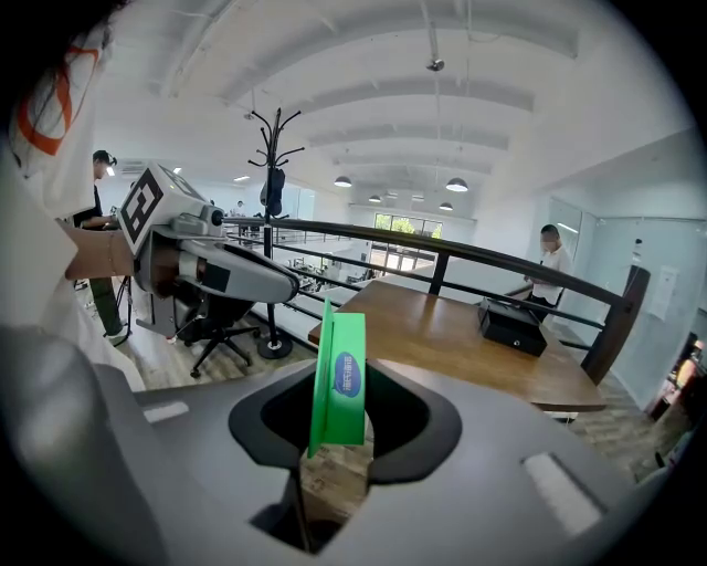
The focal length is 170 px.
<question>Work out how far the flat green small package near (x=339, y=383) is from pixel (x=498, y=199).
1: 21547 millimetres 2: 10493 millimetres 3: 2488 millimetres 4: 5110 millimetres</question>
<answer>4</answer>
<question>which one is more distant the flat green small package near (x=339, y=383) or the coat rack near (x=273, y=150)
1: the coat rack 2: the flat green small package</question>
<answer>1</answer>
<question>Guess how far pixel (x=233, y=375) is from the lens.
1: 1492 millimetres 2: 542 millimetres 3: 2474 millimetres 4: 899 millimetres</question>
<answer>4</answer>
<question>Please tell me the depth of pixel (x=412, y=349) as seen from the camera.
1: 852 millimetres 2: 418 millimetres</question>
<answer>2</answer>
